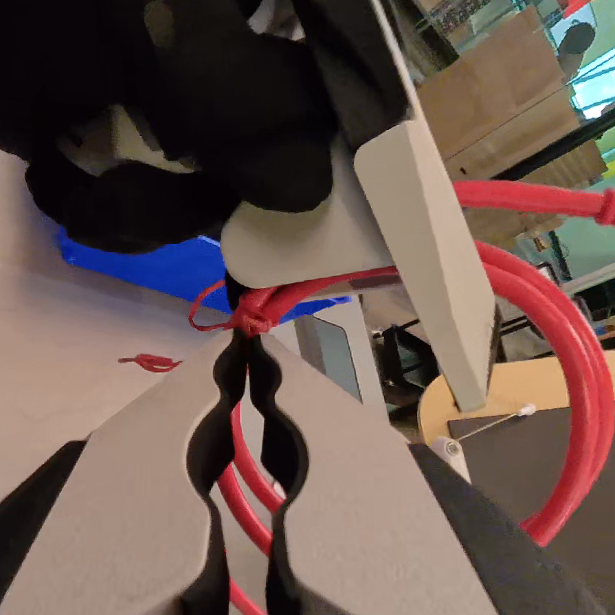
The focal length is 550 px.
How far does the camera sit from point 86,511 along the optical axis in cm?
7.4

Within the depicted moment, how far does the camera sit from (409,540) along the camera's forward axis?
0.245 ft

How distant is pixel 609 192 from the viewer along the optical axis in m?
0.14

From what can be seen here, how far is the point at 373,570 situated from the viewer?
0.07 meters

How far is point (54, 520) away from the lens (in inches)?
2.85

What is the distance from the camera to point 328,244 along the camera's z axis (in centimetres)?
14.1

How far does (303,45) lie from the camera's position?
14.1cm
